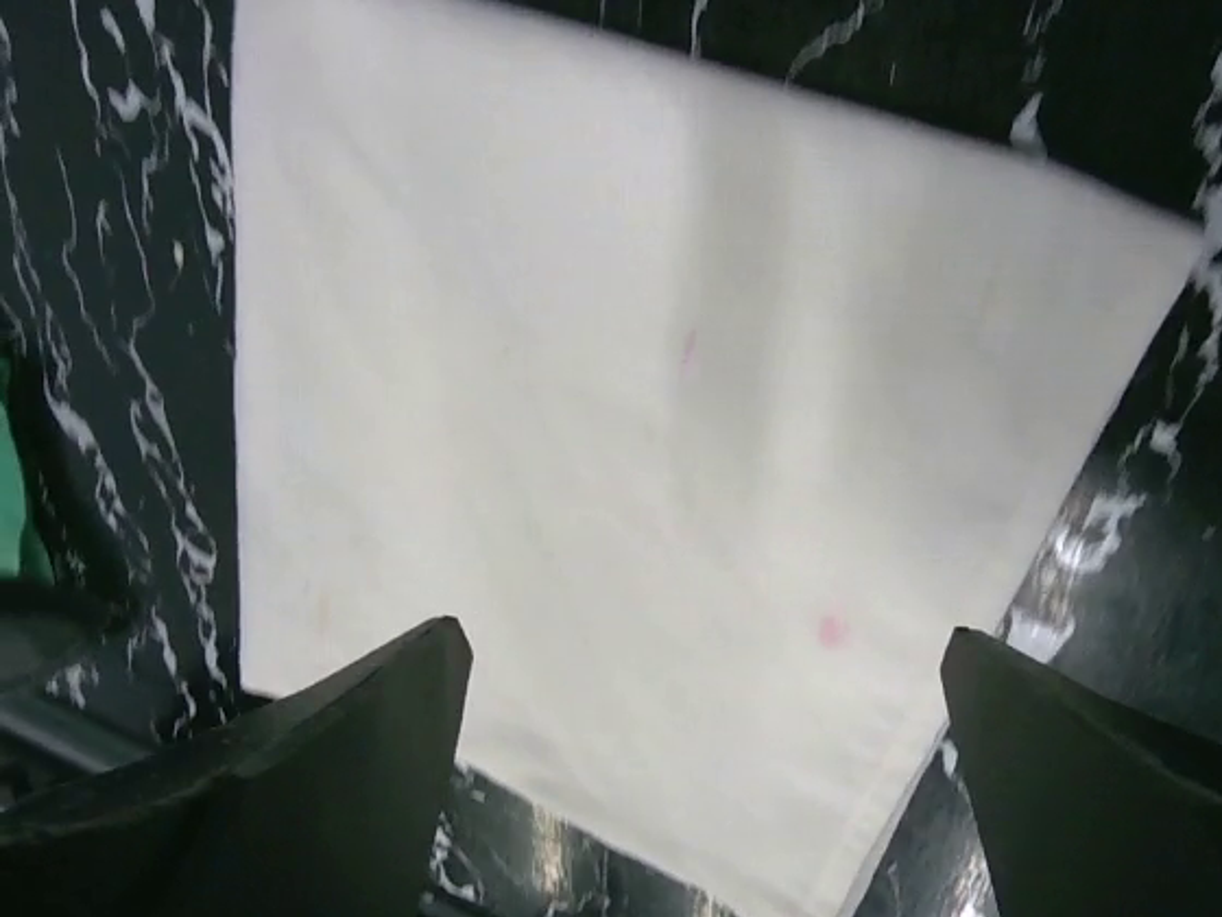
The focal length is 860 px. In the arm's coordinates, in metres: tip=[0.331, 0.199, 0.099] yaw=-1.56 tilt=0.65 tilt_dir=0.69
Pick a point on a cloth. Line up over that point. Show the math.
Cloth: at (662, 370)
Spot straight below the gripper: (846, 495)
Gap right in the image ≈ -0.052 m
Gap up in the image ≈ 0.030 m
Image right, in the arm's axes = (cos(yaw), sin(yaw)) = (cos(-1.56), sin(-1.56)) = (0.011, -1.000)
Image up, in the arm's axes = (-sin(yaw), cos(yaw)) = (1.000, 0.011)
Move = gap right × image right + gap up × image up = -0.052 × (0.011, -1.000) + 0.030 × (1.000, 0.011) = (0.029, 0.052) m
Goal = tip + move = (0.331, 0.199) + (0.029, 0.052) = (0.360, 0.251) m
Distance to move = √(0.029² + 0.052²) = 0.060 m
Lined up already (within 0.02 m)? 0.060 ≥ 0.02, so no
